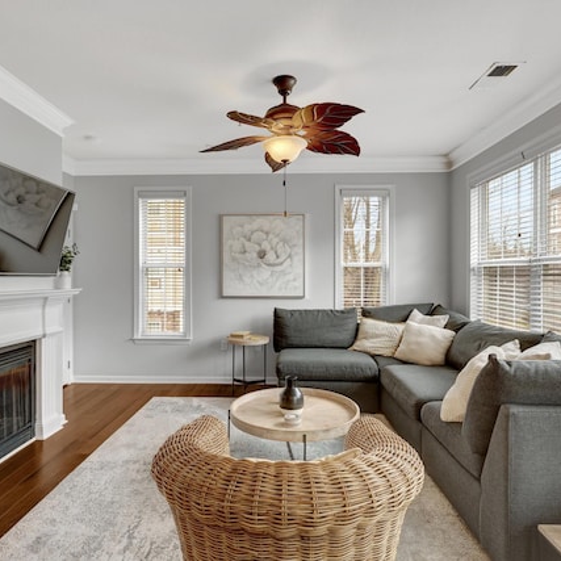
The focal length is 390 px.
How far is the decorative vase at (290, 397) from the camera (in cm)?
221.5
